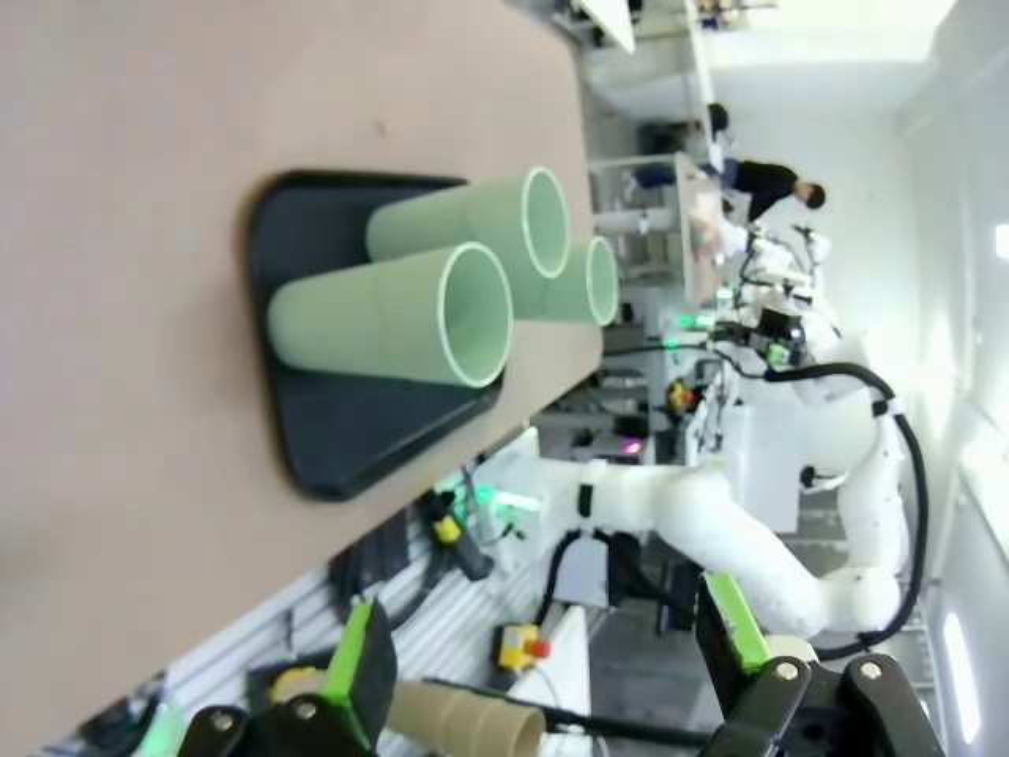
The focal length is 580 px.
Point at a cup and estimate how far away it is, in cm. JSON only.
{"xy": [426, 316], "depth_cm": 31.0}
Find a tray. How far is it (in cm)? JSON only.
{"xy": [349, 429], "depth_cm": 46.8}
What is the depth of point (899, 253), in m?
4.005
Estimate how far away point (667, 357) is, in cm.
214.8
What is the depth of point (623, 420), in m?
2.755
